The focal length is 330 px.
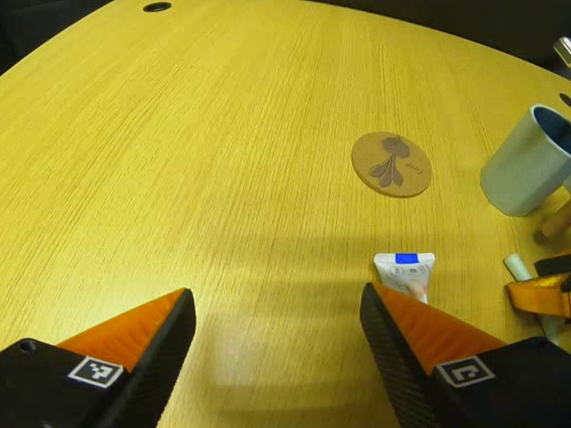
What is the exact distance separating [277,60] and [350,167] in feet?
0.694

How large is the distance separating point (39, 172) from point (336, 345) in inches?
11.91

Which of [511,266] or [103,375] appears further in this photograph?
[511,266]

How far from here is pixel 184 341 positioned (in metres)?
0.129

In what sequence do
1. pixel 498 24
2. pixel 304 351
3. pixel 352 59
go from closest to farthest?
pixel 304 351, pixel 352 59, pixel 498 24

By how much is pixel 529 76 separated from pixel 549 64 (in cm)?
14.8

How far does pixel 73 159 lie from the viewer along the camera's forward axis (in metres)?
0.257

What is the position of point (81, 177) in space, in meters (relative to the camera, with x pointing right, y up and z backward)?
(-0.182, 0.030, -0.248)

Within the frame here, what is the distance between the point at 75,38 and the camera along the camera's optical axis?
0.375m

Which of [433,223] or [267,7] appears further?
[267,7]

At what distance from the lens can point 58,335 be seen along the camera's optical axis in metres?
0.175

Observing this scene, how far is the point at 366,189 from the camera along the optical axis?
27.9 centimetres

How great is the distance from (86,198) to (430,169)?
1.046ft

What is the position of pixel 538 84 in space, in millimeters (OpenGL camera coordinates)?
(503, 260, -444)

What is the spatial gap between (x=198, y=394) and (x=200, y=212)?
0.505 ft

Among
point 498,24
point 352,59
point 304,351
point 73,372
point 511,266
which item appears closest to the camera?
point 73,372

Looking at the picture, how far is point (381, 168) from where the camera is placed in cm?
28.9

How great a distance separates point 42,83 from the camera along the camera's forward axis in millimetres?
308

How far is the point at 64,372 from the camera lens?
0.216 feet

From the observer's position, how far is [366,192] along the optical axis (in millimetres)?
277

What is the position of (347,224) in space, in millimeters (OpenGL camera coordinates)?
(50, -10, -258)

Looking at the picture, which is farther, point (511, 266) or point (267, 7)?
point (267, 7)

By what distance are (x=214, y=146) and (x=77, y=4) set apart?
0.664m
